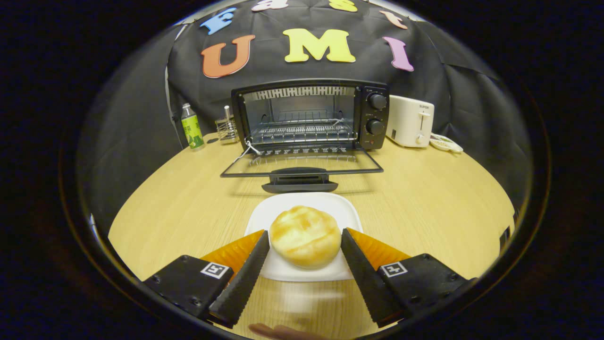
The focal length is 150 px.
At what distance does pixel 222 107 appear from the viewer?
603mm

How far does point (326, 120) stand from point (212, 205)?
0.421m

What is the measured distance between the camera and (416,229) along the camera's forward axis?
0.528 feet

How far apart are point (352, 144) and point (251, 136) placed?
22.9cm

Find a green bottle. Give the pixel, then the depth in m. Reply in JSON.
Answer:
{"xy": [192, 126], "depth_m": 0.397}

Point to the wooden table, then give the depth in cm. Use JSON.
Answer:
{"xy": [424, 198], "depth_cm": 20.8}

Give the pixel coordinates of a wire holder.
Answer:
(227,127)

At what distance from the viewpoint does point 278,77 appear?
0.553 metres

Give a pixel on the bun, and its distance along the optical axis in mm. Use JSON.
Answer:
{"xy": [306, 236], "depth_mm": 134}

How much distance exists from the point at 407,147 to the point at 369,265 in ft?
1.397

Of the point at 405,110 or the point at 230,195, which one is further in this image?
the point at 405,110

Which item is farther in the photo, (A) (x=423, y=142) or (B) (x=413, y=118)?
(A) (x=423, y=142)

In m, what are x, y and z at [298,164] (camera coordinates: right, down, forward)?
(-0.015, -0.030, 0.329)

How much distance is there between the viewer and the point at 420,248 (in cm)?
13.3

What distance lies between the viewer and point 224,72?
0.505m

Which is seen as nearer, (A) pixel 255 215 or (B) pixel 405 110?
(A) pixel 255 215

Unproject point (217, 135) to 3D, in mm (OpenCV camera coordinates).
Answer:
(-394, -210, 591)

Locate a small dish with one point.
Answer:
(446, 142)

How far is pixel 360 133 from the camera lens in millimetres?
301

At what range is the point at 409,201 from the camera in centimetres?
20.8

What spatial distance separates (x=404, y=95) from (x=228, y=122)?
84.5 cm

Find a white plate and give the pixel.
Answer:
(302, 203)

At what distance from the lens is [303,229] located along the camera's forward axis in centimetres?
14.1
